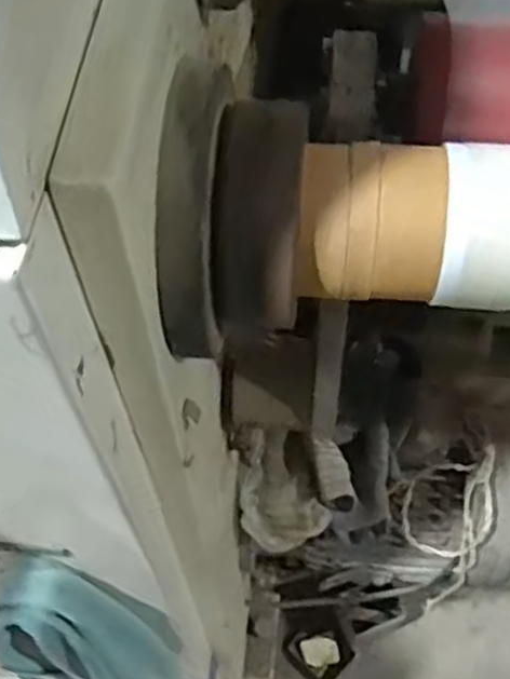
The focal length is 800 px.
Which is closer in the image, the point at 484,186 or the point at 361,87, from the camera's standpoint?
the point at 484,186

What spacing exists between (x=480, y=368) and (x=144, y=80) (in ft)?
3.644

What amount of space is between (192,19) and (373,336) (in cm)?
57.7

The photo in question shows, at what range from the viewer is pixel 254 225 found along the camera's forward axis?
0.391 metres

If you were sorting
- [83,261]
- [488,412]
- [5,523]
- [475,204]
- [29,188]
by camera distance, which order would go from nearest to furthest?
1. [29,188]
2. [83,261]
3. [475,204]
4. [5,523]
5. [488,412]

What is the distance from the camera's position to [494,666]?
4.335 feet

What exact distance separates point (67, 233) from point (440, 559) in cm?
75.5

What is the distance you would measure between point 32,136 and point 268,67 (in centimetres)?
57.1

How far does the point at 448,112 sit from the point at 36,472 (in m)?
0.350

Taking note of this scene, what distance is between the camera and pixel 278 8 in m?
0.746

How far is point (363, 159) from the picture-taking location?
40.2 centimetres

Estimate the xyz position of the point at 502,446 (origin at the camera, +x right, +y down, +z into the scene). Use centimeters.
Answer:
(29.4, 12.7, 93.2)

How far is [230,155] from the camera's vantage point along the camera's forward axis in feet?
1.278

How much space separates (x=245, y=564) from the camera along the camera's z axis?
1003 mm

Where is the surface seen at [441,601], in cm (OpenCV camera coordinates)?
(32.0, 45.0, 133.2)

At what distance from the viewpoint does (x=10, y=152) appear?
0.263 meters

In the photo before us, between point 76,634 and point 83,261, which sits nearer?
point 83,261

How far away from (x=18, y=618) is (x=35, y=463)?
4.24 inches

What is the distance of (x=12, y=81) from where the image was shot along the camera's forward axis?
0.266 metres

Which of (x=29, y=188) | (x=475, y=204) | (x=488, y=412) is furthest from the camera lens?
(x=488, y=412)

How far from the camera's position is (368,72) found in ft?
1.463

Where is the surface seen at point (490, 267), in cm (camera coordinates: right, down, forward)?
(11.6, -3.5, 39.4)

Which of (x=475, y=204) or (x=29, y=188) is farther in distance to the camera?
(x=475, y=204)
